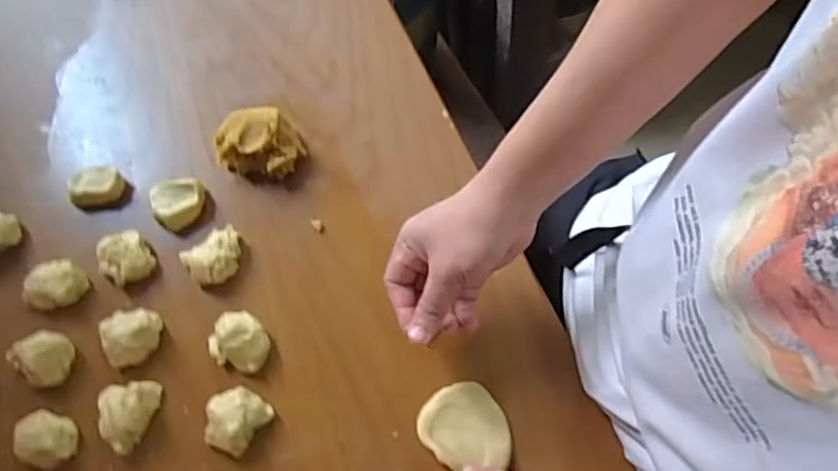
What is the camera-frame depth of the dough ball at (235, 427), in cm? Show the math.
Edge pixels: (256, 392), (209, 446)
Real span across the line of sight: about 5.5 cm
Span in the image = sqrt((256 - 209)^2 + (446 - 392)^2) = 72 px
Focal length: about 660 px
Depth = focal length * real span / span in the image = 660 * 5.5 / 72 = 50.4 cm
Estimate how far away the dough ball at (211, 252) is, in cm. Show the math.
Edge pixels: (189, 276), (242, 239)
Real span across the line of sight: about 5.4 cm
Span in the image = sqrt((242 - 189)^2 + (276 - 239)^2) = 65 px
Depth = focal length * real span / span in the image = 660 * 5.4 / 65 = 54.8 cm
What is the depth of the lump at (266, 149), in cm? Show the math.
Edge pixels: (214, 146), (307, 146)
Real span across the line of sight: about 8.3 cm
Span in the image = 307 - 214 = 93 px
Depth = focal length * real span / span in the image = 660 * 8.3 / 93 = 58.9 cm
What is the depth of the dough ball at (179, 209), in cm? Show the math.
Edge pixels: (149, 205), (209, 205)
Real span across the line of sight: about 5.2 cm
Span in the image = 209 - 149 = 60 px
Depth = focal length * real span / span in the image = 660 * 5.2 / 60 = 57.2 cm
